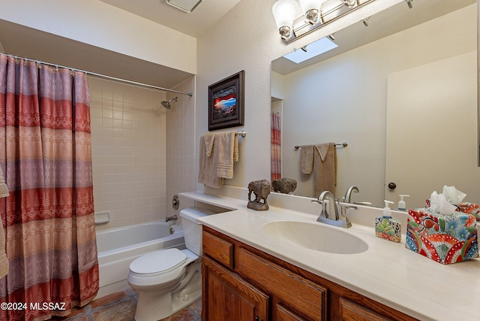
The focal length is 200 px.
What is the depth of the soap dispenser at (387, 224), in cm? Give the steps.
Endpoints: (388, 200), (387, 240)
True span ≈ 16.5 cm
Span in pixels = √((388 - 387)² + (240 - 200)²) = 40 px
Depth = focal length · true span / span in pixels = 200 · 16.5 / 40 = 82.5 cm
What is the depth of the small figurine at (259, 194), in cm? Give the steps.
Endpoints: (259, 179), (259, 210)
True span ≈ 20.7 cm
Span in pixels = 210 - 179 = 31 px
Depth = focal length · true span / span in pixels = 200 · 20.7 / 31 = 133.5 cm
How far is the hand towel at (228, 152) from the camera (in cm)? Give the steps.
Endpoints: (227, 131), (226, 178)
True span ≈ 38.3 cm
Span in pixels = √((227 - 226)² + (178 - 131)²) = 47 px
Depth = focal length · true span / span in pixels = 200 · 38.3 / 47 = 163.0 cm
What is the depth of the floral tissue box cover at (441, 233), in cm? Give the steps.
Endpoints: (405, 237), (477, 237)
True span ≈ 22.9 cm
Span in pixels = 477 - 405 = 72 px
Depth = focal length · true span / span in pixels = 200 · 22.9 / 72 = 63.6 cm
